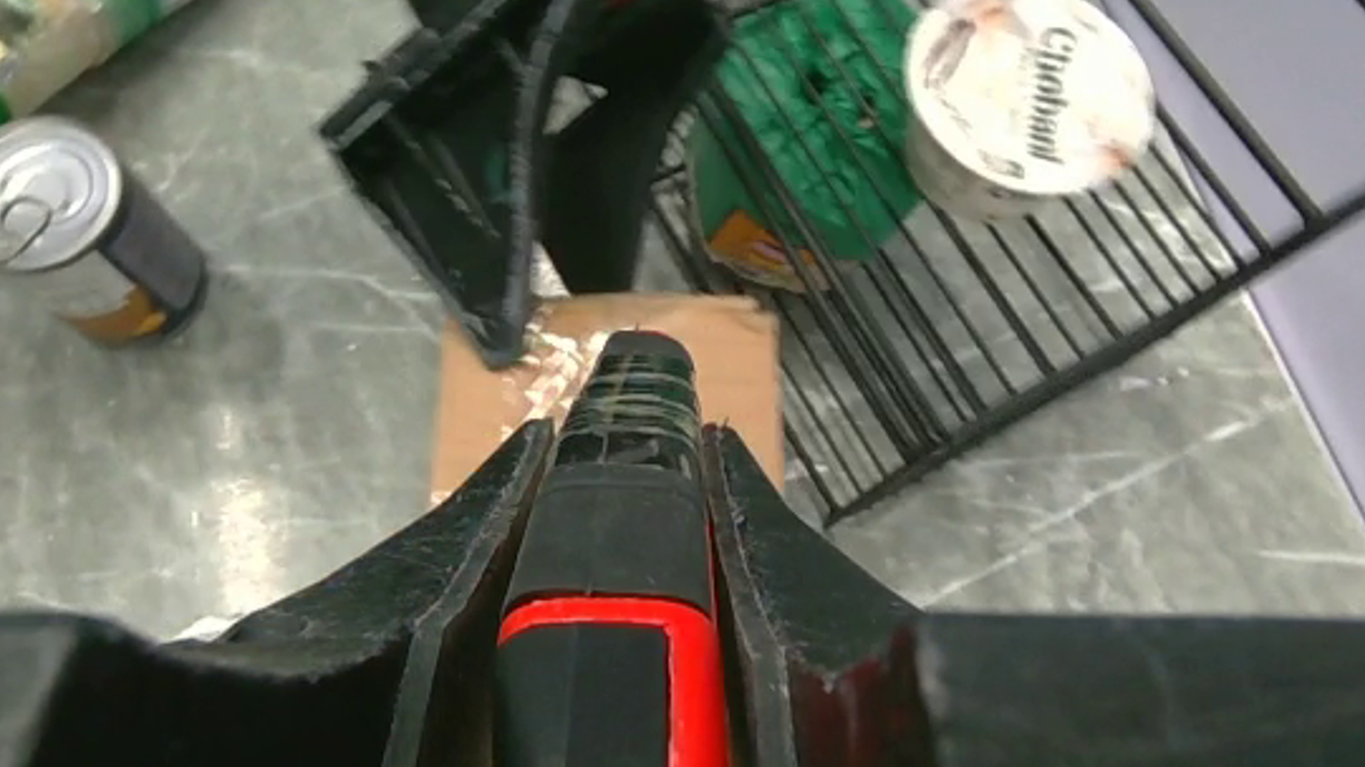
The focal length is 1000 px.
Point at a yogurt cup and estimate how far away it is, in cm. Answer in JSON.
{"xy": [1028, 84], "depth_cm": 38.3}
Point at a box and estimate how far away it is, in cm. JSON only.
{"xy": [730, 336], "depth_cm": 29.0}
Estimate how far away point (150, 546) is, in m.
0.481
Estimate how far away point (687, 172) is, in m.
0.535
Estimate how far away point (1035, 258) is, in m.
0.571
